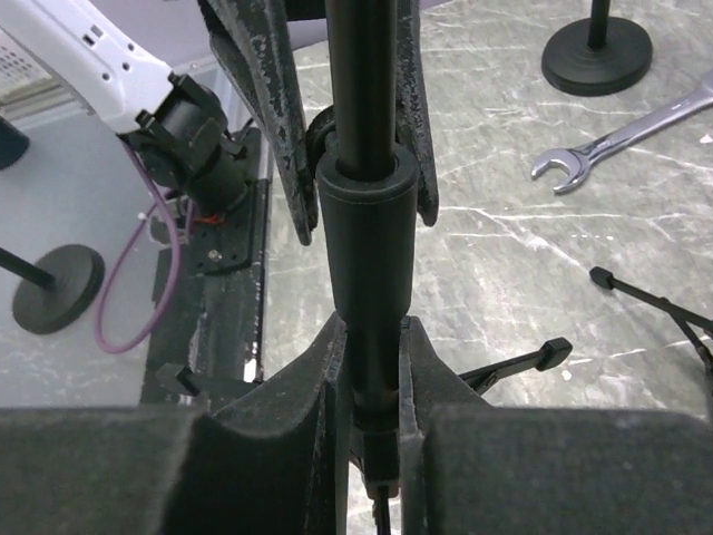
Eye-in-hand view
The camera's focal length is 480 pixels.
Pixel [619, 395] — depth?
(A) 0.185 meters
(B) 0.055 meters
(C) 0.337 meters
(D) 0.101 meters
C
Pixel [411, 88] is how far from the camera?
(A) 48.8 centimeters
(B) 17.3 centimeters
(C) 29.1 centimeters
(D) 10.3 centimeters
D
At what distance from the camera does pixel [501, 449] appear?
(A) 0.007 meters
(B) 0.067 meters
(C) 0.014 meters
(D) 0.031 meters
D
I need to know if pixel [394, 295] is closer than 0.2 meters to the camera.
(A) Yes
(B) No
A
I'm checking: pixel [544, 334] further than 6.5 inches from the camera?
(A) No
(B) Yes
B
